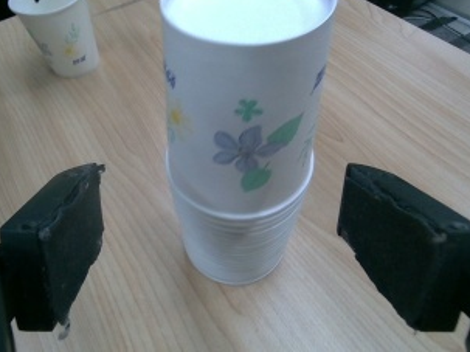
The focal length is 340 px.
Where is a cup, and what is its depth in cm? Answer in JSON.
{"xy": [55, 17], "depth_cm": 30.6}
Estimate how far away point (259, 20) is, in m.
0.10
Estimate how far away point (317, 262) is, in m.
0.23
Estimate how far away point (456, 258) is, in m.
0.06
